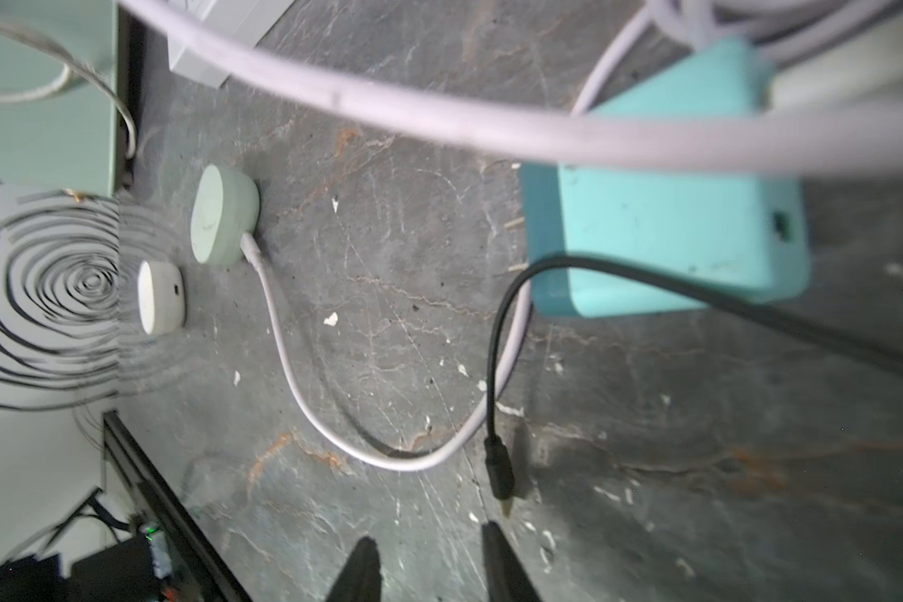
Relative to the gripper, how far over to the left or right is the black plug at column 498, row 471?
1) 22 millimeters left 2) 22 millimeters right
2) 22 millimeters right

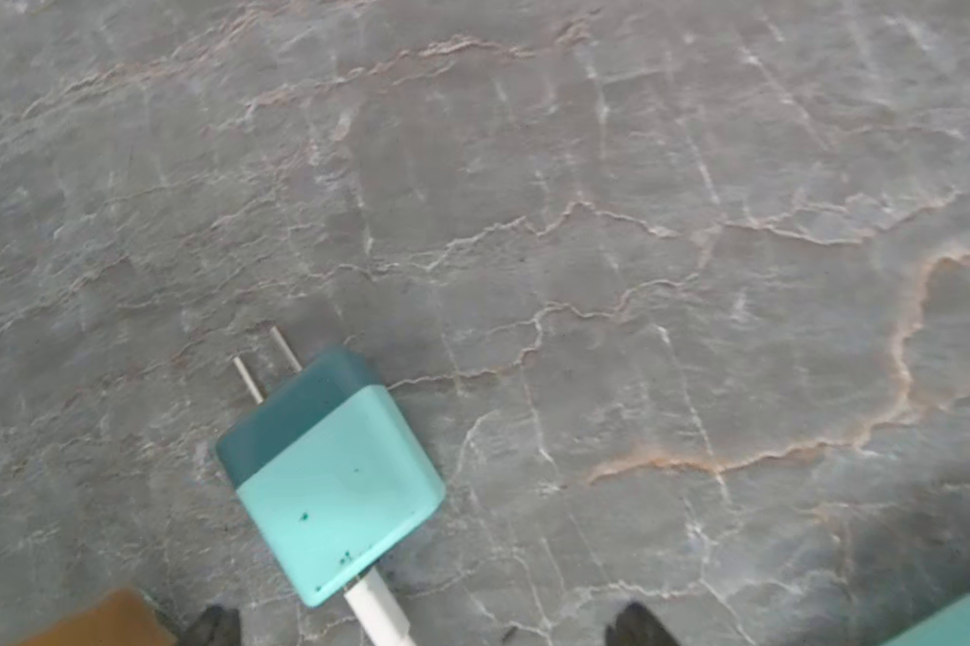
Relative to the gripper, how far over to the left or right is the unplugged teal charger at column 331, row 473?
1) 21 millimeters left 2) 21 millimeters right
1) 21 millimeters left

